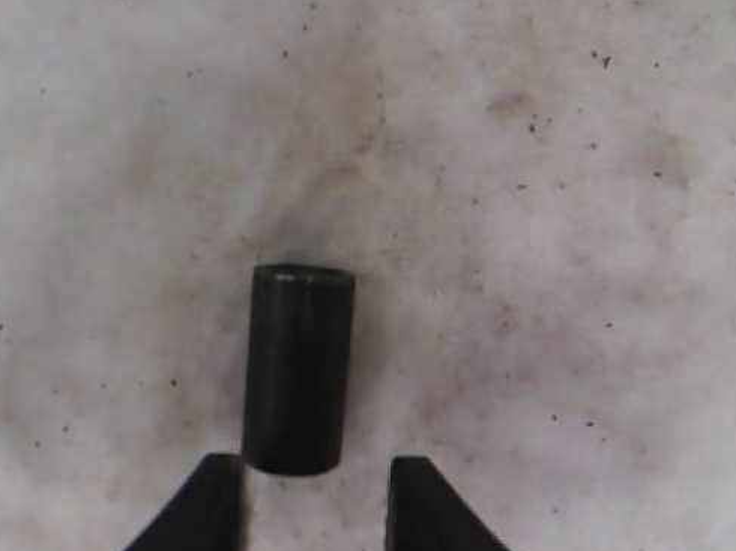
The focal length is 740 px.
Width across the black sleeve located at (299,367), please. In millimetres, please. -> It measures about 18 millimetres.
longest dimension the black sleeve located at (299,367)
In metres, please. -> around 0.036 metres
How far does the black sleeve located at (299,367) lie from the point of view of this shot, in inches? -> Approximately 4.8 inches.
